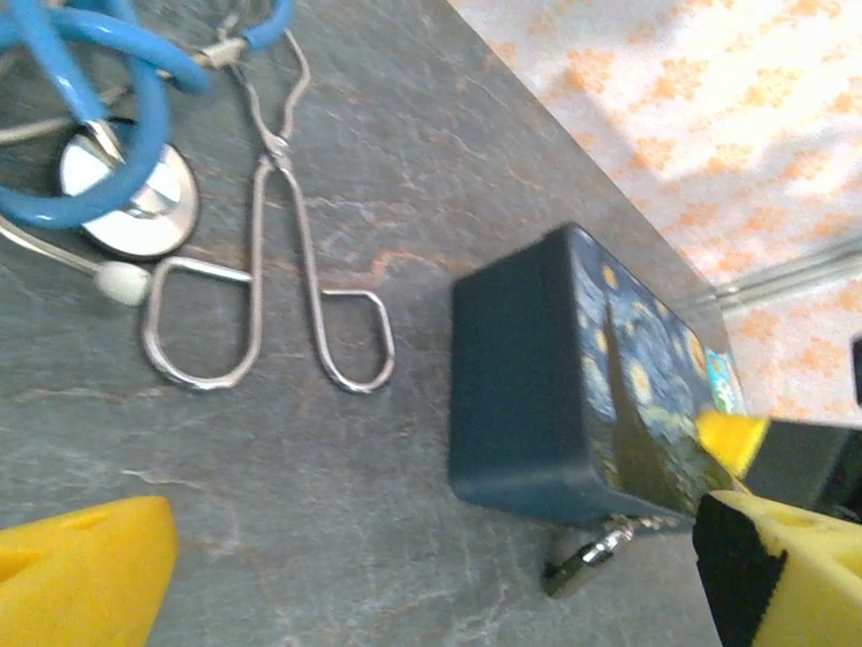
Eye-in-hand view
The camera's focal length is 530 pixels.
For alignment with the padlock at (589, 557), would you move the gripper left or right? Right.
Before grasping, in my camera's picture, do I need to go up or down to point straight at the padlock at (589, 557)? Down.
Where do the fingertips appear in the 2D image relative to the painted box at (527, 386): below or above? Below.
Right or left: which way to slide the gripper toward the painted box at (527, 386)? Right.
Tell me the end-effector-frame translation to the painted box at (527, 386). 4.1 cm right / 5.1 cm down / 12.6 cm forward.
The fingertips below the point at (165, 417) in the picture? Yes.
